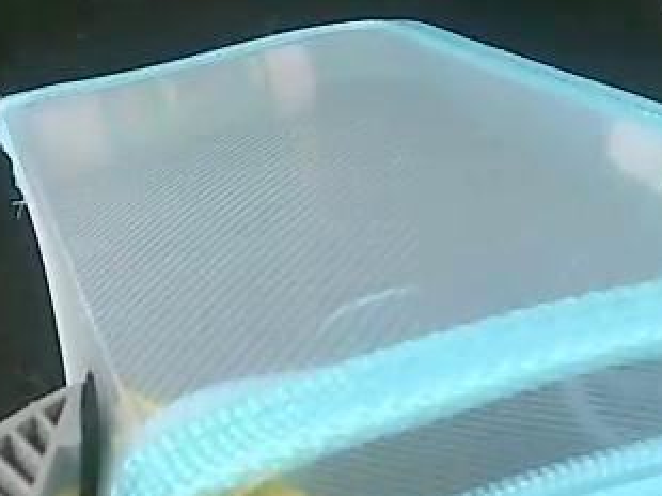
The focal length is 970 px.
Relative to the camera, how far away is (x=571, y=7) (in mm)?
313

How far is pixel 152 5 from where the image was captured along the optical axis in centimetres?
29.5

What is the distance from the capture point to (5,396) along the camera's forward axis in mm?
282

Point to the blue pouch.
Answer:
(385, 231)

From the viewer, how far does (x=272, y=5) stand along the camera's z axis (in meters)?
0.30

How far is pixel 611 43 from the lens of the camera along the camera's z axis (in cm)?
31.4

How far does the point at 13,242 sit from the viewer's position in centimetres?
28.5
